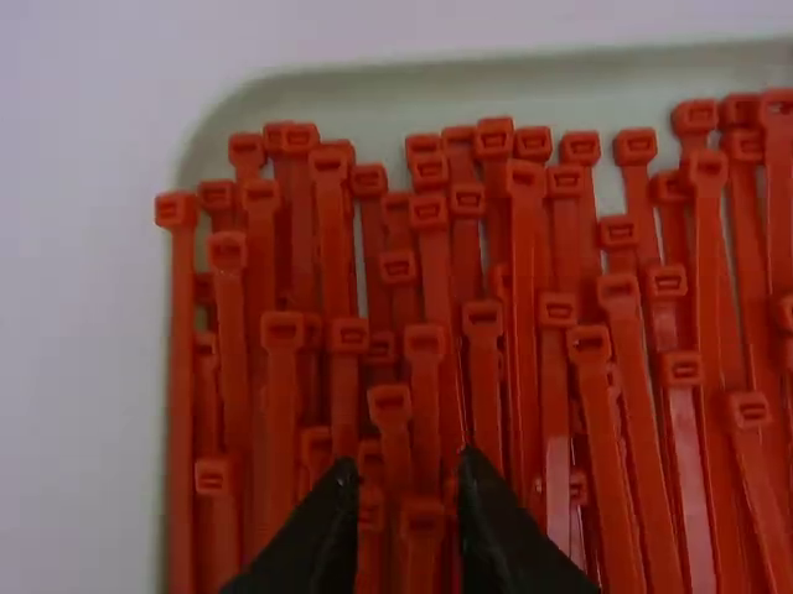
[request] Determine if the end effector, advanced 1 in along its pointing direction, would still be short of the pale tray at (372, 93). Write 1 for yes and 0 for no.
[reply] 1
